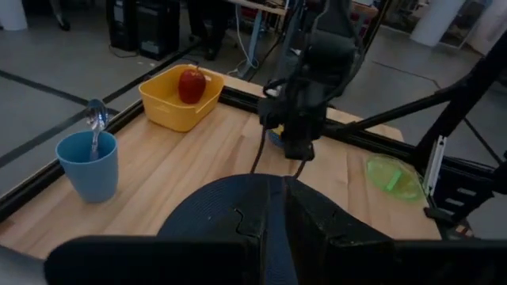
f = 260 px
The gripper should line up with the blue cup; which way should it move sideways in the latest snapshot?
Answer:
Left
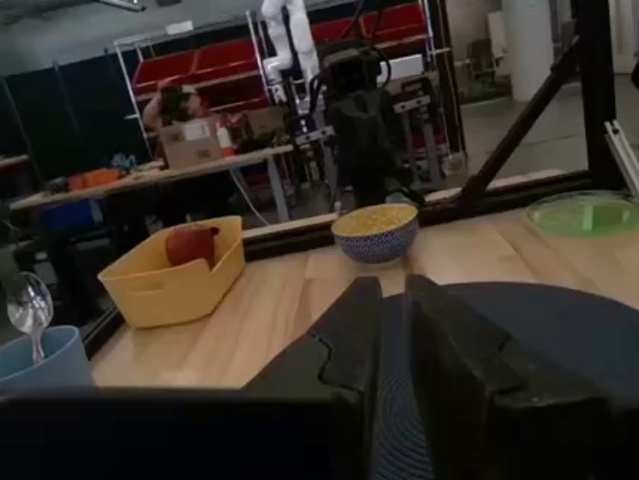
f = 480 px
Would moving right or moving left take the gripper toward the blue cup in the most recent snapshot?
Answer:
Left
